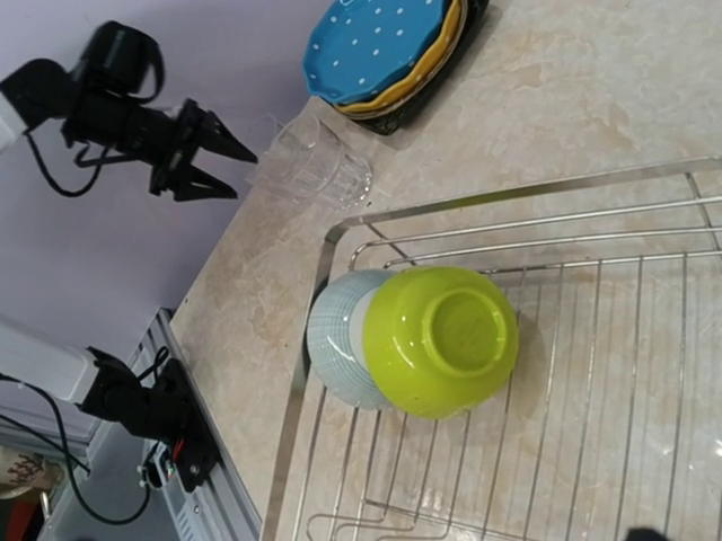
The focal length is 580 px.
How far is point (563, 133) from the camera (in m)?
0.468
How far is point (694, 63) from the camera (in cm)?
39.9
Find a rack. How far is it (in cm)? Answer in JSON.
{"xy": [598, 444], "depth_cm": 36.1}
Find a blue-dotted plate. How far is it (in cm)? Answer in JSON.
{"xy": [367, 44], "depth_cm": 62.2}
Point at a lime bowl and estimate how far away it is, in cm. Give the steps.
Position in the image: (440, 324)
Endpoints: (363, 343), (518, 343)
Size in the image = 518 − 363 = 155 px
True size ≈ 10.5 cm
Depth = focal length × true size / size in the image = 580 × 10.5 / 155 = 39.3 cm
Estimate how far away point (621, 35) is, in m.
0.457
